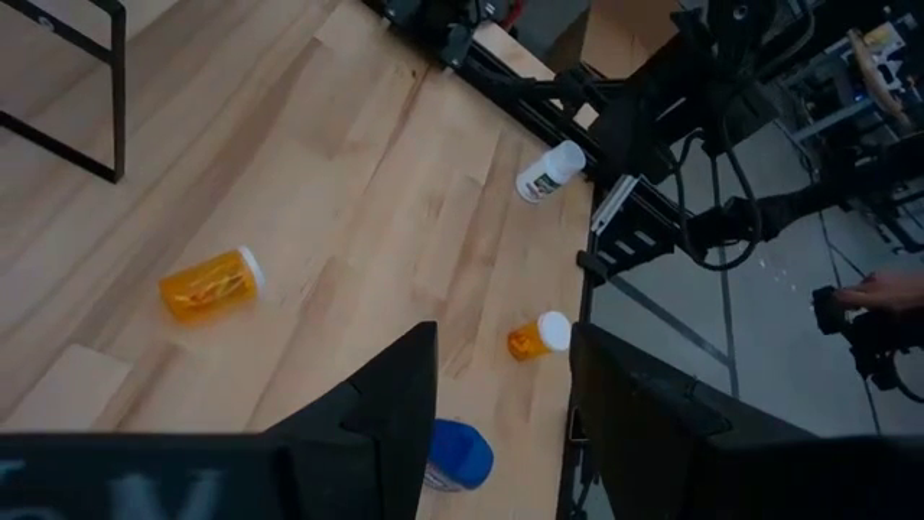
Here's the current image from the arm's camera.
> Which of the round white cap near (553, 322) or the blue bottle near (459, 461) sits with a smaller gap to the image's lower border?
the blue bottle
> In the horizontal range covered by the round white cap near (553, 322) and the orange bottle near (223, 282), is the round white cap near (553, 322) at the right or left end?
right
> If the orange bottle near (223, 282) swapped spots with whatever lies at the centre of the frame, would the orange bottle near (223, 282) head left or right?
right
